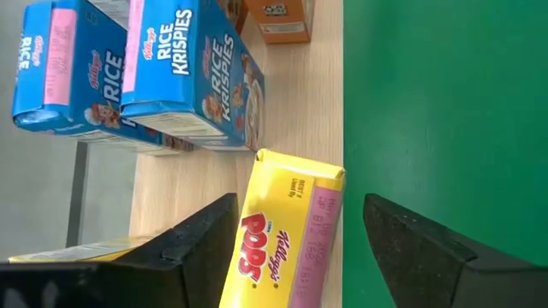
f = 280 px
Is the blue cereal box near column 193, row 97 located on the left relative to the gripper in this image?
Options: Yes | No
Yes
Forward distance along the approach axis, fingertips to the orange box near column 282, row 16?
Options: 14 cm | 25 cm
14 cm
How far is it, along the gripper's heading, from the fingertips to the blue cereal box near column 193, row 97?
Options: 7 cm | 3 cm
3 cm
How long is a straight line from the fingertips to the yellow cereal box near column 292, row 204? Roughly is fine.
1 cm
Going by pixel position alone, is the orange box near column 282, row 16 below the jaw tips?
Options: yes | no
no
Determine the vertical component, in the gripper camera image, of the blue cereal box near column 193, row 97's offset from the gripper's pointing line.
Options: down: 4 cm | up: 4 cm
up: 4 cm
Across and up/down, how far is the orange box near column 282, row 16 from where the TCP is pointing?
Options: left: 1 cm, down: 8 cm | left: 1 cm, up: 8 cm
left: 1 cm, up: 8 cm
